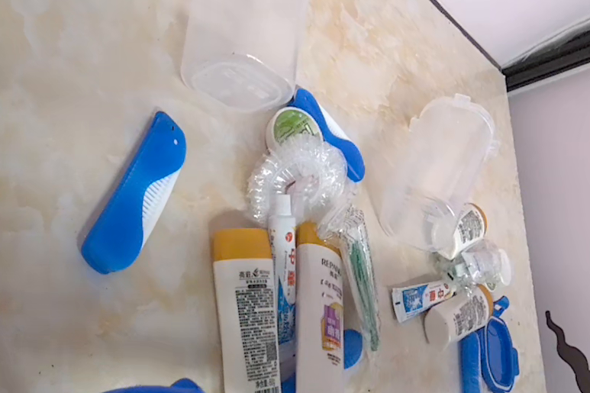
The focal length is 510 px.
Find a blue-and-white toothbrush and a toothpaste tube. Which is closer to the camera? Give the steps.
Blue-and-white toothbrush: at (133, 194), depth ~ 28.1 cm
Toothpaste tube: at (421, 299), depth ~ 48.6 cm
Comparison: 28.1 < 48.6
Closer: blue-and-white toothbrush
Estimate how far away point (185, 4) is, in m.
0.35
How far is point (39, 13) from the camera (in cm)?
26.8
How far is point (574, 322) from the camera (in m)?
0.78
